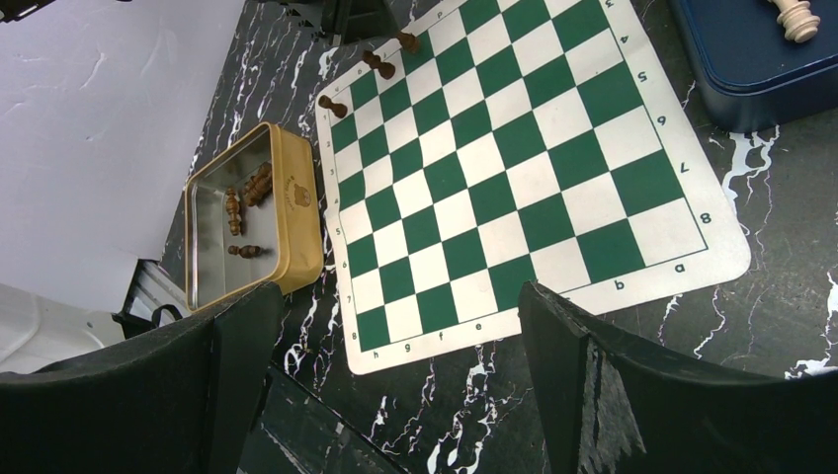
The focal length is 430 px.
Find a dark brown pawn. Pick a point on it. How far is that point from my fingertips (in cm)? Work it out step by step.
Where the fingertips would meet: at (397, 292), depth: about 14.9 cm
Dark brown pawn: at (385, 68), depth: about 44.5 cm
Forward = object depth - fingertip depth = 44.5 - 14.9 = 29.6 cm
Right of the fingertips: about -2.7 cm
Down from the fingertips: about -19.7 cm
Total distance = sqrt(forward^2 + right^2 + down^2) = sqrt(29.6^2 + (-2.7)^2 + (-19.7)^2) = 35.7 cm
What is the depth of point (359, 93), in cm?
47.9
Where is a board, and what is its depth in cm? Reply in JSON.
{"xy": [516, 167], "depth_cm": 35.0}
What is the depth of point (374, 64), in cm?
43.5
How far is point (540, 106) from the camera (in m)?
0.347
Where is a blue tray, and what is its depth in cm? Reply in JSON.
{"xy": [766, 86], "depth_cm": 21.8}
